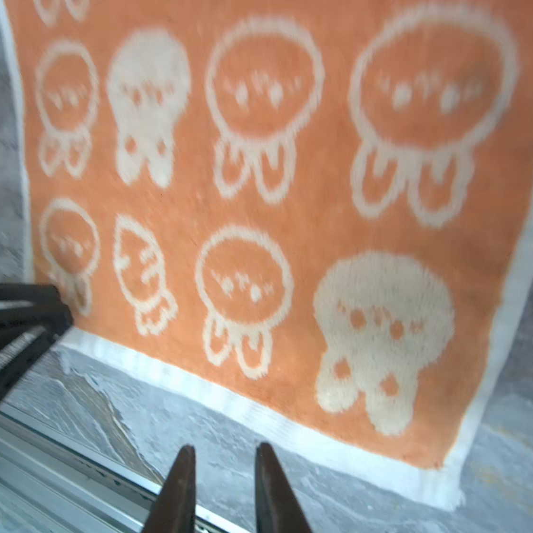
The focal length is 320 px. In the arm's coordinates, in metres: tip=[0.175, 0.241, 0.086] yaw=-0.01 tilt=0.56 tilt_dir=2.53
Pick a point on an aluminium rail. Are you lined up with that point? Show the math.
Aluminium rail: pixel (66, 475)
Where the gripper would land: (287, 370)
Offset right in the image ≈ -0.175 m
Offset up in the image ≈ -0.118 m
Image right, in the arm's axes = (cos(yaw), sin(yaw)) = (cos(-0.01), sin(-0.01)) = (1.000, -0.010)
Image up, in the arm's axes = (-sin(yaw), cos(yaw)) = (0.010, 1.000)
Move = offset right × image right + offset up × image up = -0.175 × (1.000, -0.010) + (-0.118) × (0.010, 1.000) = (-0.176, -0.116) m
New position = tip + move = (0.175, 0.241) + (-0.176, -0.116) = (-0.001, 0.125) m
Length of the move = √((-0.176)² + (-0.116)²) = 0.211 m
Lined up (within 0.02 m)? 0.211 ≥ 0.02, so no
